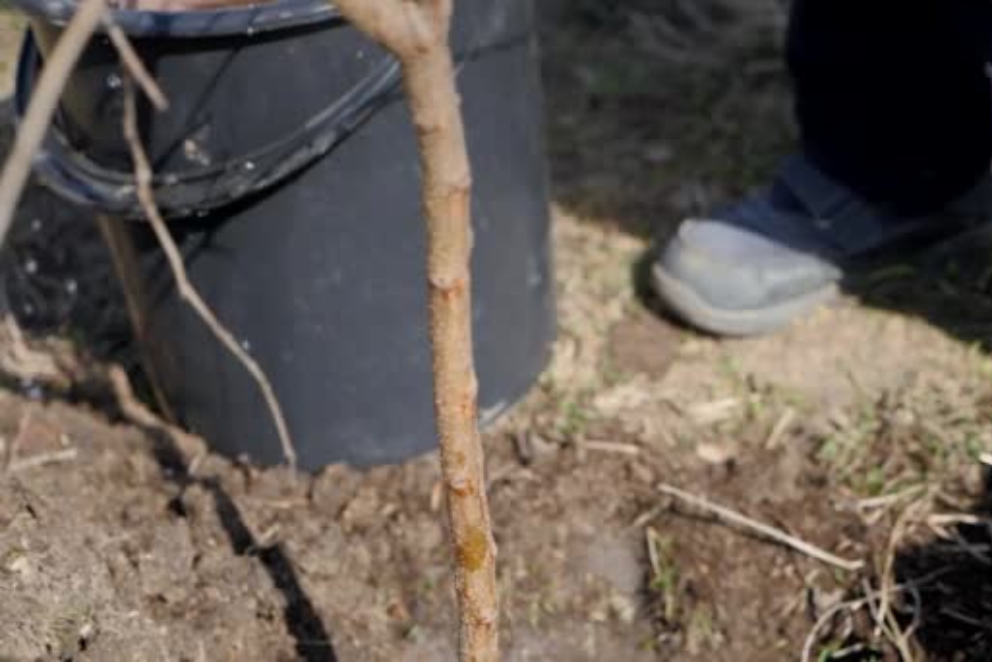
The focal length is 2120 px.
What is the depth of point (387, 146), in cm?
102.4
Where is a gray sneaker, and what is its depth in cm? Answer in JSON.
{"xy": [803, 250], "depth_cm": 123.5}
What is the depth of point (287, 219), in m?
1.030
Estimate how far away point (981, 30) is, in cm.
103.0
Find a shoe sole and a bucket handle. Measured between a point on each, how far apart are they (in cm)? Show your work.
Shoe sole: at (801, 302), depth ≈ 123.0 cm
Bucket handle: at (207, 180), depth ≈ 100.2 cm
Gap across the image ≈ 30.9 cm
Depth gap = 123.0 - 100.2 = 22.8 cm
Total distance = sqrt(gap across the image^2 + depth gap^2) = sqrt(30.9^2 + 22.8^2) = 38.4 cm
